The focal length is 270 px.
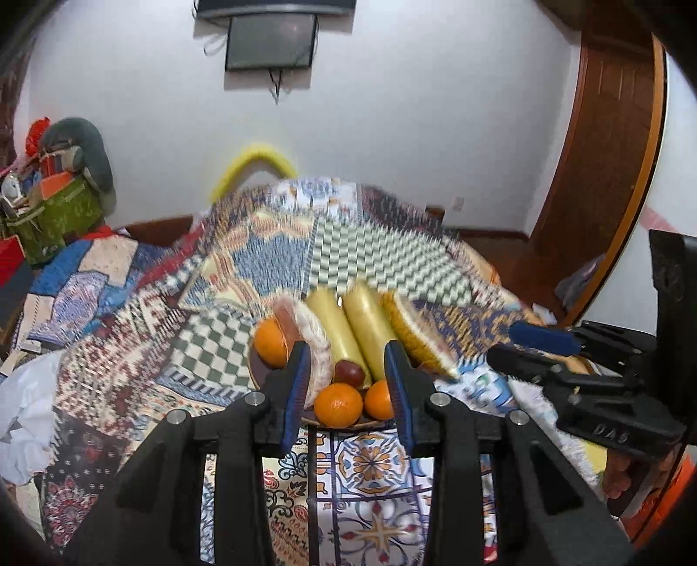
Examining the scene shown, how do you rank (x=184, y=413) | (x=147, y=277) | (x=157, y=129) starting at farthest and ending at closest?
(x=157, y=129)
(x=147, y=277)
(x=184, y=413)

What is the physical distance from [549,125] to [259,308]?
2242 mm

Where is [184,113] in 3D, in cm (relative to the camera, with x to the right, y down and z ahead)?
(-78.5, -79.6, 91.1)

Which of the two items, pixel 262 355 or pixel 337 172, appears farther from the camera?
pixel 337 172

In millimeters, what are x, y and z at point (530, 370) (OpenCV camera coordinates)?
(101, 50, 118)

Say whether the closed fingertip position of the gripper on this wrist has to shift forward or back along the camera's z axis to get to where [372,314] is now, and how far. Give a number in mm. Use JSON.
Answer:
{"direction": "forward", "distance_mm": 116}

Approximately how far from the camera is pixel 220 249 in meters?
0.369

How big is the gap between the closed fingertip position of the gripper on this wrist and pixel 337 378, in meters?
0.085

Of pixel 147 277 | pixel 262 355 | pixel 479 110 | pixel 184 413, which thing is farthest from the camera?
pixel 479 110

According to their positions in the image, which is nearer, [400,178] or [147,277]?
[147,277]

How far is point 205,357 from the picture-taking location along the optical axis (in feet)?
0.772

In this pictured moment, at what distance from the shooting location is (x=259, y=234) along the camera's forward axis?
430 millimetres

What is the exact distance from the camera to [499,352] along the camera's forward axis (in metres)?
0.139

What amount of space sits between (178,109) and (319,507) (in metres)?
1.465

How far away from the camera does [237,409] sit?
0.071m

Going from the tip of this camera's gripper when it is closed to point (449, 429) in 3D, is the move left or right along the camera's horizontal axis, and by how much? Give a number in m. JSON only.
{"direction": "right", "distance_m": 0.027}

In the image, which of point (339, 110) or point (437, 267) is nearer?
point (437, 267)

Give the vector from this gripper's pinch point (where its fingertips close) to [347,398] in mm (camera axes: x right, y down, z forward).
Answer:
(-1, 52, 56)

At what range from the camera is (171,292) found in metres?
0.296

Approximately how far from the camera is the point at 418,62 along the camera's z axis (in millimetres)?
1000

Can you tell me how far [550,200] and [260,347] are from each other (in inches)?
89.26

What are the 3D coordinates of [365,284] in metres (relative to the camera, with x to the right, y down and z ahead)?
(0.016, 0.004, 0.261)

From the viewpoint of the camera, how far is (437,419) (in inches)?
2.70

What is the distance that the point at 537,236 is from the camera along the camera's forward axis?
1.794m

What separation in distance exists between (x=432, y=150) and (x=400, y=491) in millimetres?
1574

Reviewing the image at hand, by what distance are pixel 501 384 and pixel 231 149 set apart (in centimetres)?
137.0

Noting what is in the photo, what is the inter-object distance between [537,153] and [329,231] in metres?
1.972
